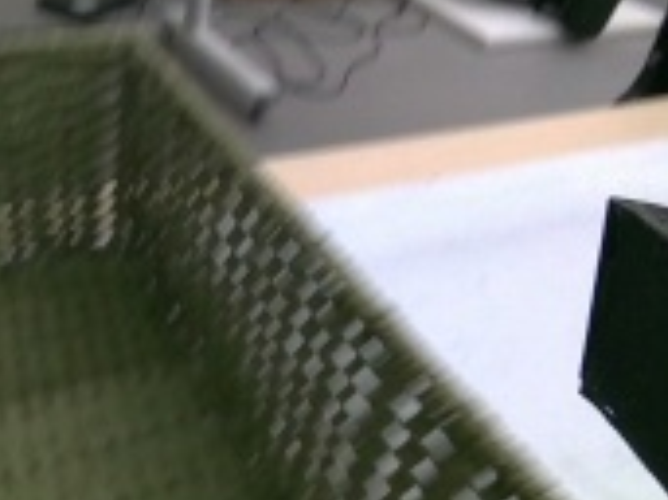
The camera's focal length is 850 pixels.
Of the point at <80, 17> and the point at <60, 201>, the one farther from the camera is the point at <80, 17>.
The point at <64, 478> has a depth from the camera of 0.30 m.
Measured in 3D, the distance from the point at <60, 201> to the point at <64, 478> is 0.13 m.
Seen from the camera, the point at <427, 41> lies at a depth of 2.41 m.
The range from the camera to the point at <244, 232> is 0.29 m.
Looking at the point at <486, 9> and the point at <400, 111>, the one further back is the point at <486, 9>.
